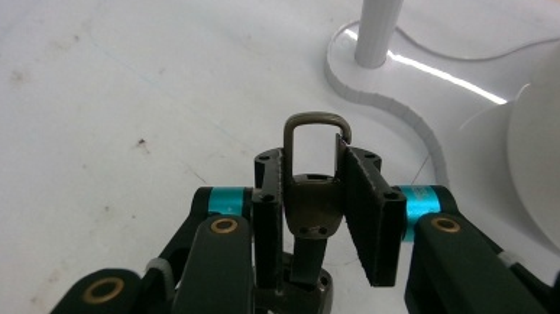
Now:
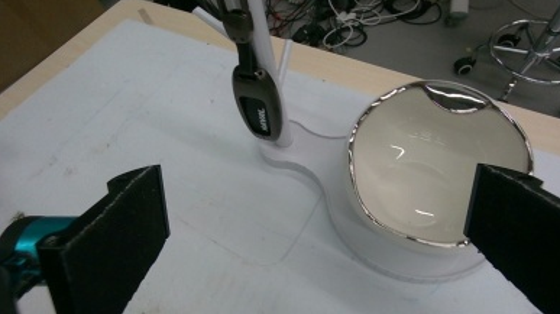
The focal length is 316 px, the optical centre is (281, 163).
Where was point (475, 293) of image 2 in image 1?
out of view
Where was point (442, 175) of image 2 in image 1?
out of view
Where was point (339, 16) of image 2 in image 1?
out of view
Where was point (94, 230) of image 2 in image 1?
on the gripper
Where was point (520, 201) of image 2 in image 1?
on the gripper
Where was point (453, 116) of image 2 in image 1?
out of view
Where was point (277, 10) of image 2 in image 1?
out of view
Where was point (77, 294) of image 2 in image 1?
on the gripper
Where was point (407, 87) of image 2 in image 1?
out of view
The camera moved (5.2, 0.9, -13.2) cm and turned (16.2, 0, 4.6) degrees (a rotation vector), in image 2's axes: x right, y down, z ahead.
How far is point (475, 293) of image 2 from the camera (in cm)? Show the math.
Same point in image 1: out of view, so can't triangulate
Estimated depth ≈ 26.2 cm
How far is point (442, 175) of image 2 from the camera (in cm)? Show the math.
Same point in image 1: out of view, so can't triangulate
Estimated depth ≈ 29.2 cm
